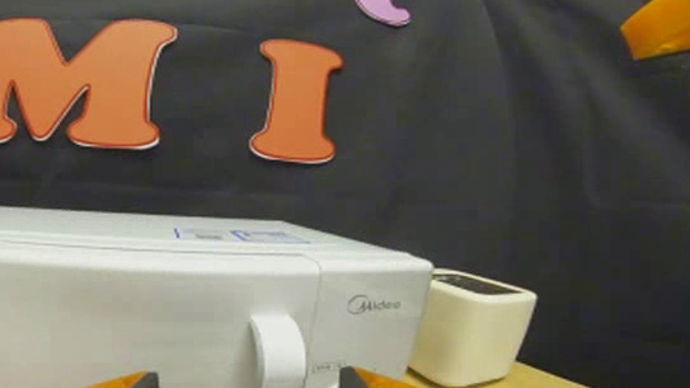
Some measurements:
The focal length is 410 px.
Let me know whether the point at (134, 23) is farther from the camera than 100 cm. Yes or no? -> No.
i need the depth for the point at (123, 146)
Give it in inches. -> 23.7 in.
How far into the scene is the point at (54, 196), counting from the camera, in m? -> 0.543 m.
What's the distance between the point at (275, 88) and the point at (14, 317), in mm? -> 653 mm.
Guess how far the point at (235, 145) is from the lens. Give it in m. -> 0.684 m.
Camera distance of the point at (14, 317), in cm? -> 13.5 cm.
